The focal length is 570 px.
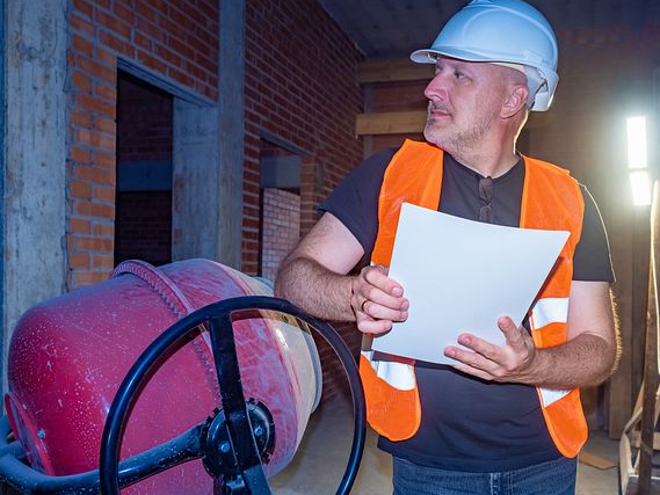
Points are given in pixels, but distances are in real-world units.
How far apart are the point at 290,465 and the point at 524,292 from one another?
3.78 m

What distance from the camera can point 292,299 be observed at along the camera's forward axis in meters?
1.27

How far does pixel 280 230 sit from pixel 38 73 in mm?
6593

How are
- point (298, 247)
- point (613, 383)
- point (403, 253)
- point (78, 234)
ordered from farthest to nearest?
point (613, 383) > point (78, 234) > point (298, 247) > point (403, 253)

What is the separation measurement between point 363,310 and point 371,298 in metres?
0.04

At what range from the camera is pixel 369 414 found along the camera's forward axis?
4.76 feet

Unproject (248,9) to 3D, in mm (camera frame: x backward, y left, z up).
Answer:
(-4774, 663, 1959)

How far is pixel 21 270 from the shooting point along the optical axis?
269 cm

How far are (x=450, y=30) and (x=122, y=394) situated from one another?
128cm

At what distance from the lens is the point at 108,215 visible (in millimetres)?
3218

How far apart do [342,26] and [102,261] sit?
4579mm

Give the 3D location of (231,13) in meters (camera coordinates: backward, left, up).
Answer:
(-4.49, 0.76, 1.81)

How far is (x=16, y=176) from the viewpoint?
2667mm

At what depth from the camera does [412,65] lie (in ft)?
23.1

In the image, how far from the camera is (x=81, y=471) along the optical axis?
1041 millimetres

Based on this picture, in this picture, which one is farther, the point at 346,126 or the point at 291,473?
the point at 346,126

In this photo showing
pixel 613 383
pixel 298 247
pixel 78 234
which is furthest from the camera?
pixel 613 383

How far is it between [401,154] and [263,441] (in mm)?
831

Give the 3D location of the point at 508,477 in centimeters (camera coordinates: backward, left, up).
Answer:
(-140, -45, -58)

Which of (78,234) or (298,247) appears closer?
(298,247)

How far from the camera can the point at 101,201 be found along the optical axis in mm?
3163

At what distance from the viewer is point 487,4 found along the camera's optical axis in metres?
1.60

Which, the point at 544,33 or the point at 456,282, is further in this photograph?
the point at 544,33
